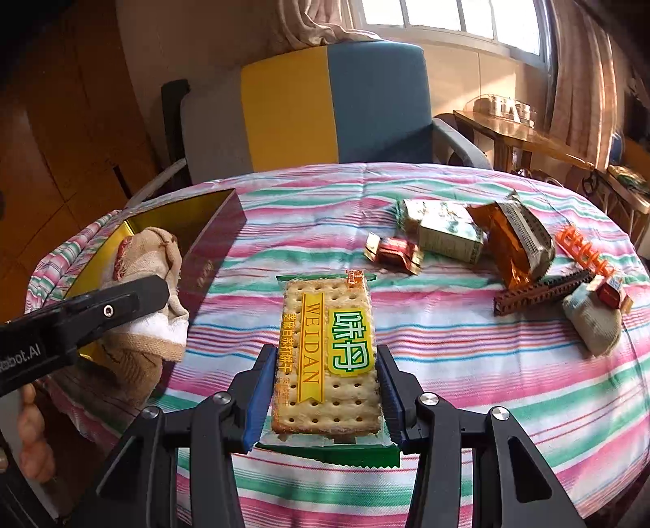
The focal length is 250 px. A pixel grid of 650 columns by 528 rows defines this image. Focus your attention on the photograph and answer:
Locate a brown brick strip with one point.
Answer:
[540, 291]

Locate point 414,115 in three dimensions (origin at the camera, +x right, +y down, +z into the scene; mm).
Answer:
(335, -636, 732)

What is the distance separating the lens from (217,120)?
85.7cm

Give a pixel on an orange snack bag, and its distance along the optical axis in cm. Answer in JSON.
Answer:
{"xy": [512, 240], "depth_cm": 19.5}

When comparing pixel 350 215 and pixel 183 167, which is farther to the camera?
pixel 183 167

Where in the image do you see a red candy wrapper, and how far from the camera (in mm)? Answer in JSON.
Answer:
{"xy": [394, 252], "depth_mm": 235}

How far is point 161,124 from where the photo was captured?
42.54 inches

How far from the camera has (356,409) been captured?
94 millimetres

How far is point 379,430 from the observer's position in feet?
0.292

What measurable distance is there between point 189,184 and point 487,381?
1.373 metres

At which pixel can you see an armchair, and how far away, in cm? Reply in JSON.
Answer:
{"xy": [325, 110], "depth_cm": 78.1}

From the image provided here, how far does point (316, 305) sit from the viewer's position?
0.427ft

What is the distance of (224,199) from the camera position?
0.322 meters

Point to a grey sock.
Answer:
(593,325)

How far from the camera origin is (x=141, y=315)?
9.8 cm

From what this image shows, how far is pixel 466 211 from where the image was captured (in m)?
0.266

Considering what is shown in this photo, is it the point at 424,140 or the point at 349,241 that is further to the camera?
the point at 424,140

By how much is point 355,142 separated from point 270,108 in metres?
0.374

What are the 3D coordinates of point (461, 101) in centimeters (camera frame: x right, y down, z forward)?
(68.6, -92.3, 85.6)

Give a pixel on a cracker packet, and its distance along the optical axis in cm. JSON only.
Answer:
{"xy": [329, 349], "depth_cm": 11.3}

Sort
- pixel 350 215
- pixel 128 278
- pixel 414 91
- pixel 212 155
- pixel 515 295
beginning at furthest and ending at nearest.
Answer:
1. pixel 212 155
2. pixel 414 91
3. pixel 350 215
4. pixel 515 295
5. pixel 128 278

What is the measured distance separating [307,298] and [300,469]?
0.110m

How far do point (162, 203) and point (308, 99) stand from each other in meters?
0.665
